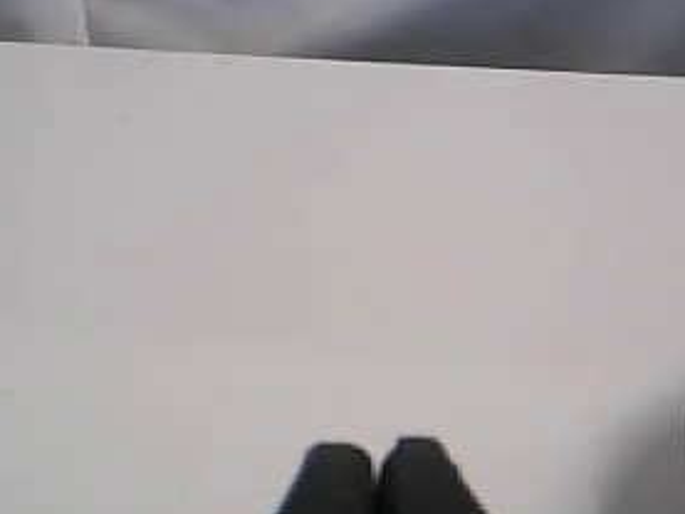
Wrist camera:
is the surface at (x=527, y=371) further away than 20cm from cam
yes

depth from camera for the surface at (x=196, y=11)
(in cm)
75cm

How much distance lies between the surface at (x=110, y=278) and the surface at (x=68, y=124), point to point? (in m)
0.13m

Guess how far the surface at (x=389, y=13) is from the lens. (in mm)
778mm

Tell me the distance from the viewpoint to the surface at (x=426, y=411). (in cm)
42cm

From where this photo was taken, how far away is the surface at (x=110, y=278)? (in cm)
48cm

